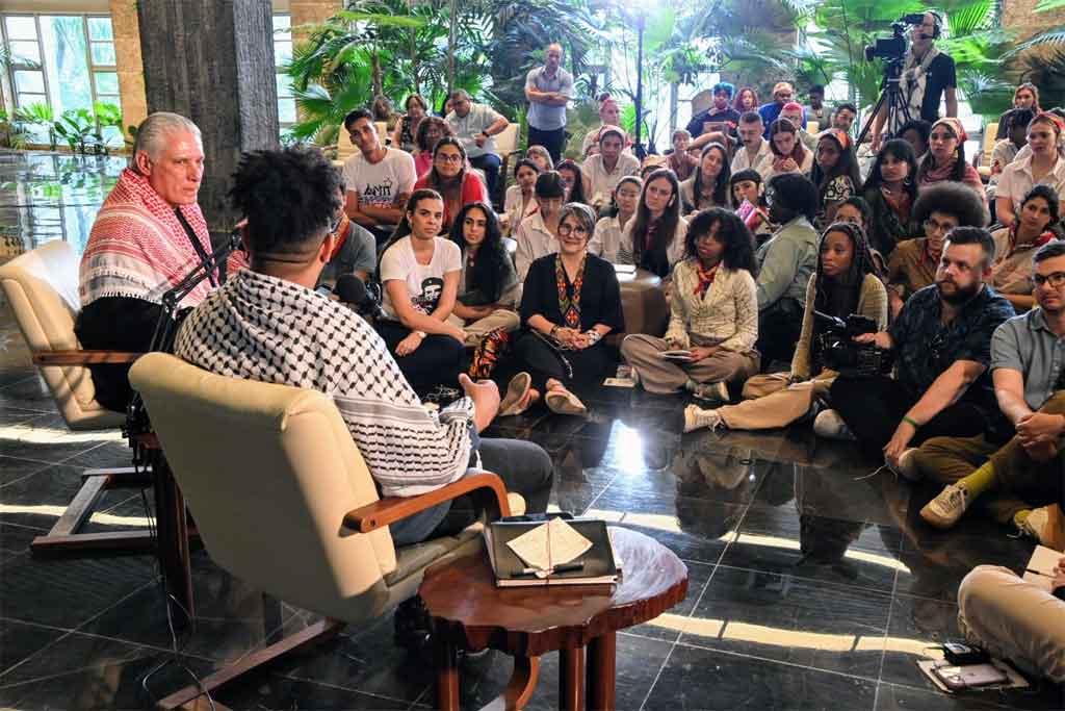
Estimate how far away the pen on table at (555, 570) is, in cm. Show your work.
Opposite edges: (519, 573), (584, 567)
Actual size ≈ 12.4 cm
Size in pixels = √((584 - 519)² + (573 - 567)²) = 65 px
Focal length ≈ 1030 px
Depth = focal length · actual size / size in pixels = 1030 · 12.4 / 65 = 196.5 cm
